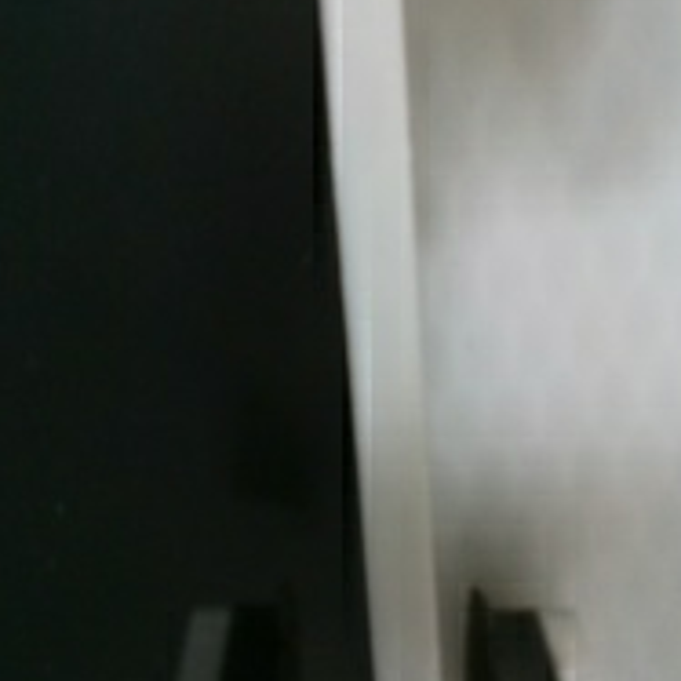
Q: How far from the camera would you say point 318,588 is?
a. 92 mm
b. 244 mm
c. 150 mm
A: a. 92 mm
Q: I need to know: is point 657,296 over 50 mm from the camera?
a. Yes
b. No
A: a. Yes
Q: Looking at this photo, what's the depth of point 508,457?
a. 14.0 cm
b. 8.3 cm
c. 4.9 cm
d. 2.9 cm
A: b. 8.3 cm
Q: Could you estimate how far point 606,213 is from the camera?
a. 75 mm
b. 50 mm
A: a. 75 mm
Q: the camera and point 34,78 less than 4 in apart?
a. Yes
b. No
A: a. Yes
